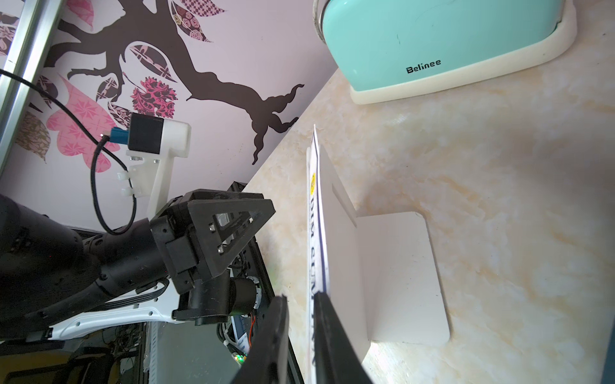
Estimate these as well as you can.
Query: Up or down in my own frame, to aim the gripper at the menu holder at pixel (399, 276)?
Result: Down.
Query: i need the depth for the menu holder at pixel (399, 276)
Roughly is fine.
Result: 29 cm.
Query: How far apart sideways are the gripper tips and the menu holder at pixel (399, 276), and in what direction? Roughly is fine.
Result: Right: 13 cm.
